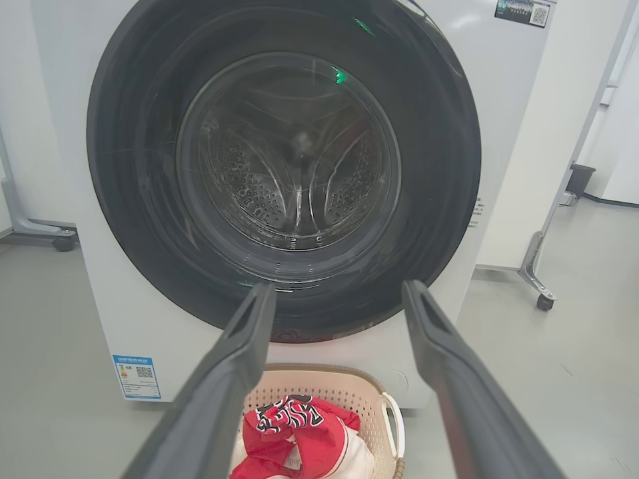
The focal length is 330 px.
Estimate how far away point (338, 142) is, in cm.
43.9
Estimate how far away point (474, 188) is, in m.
0.39
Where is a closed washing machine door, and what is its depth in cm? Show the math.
Location: (125, 166)
Endpoints: (90, 171), (479, 171)
Size in pixels = 479 - 90 = 389 px
Actual size ≈ 45.5 cm
Depth = focal length * actual size / size in pixels = 330 * 45.5 / 389 = 38.6 cm
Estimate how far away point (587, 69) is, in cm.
87.2
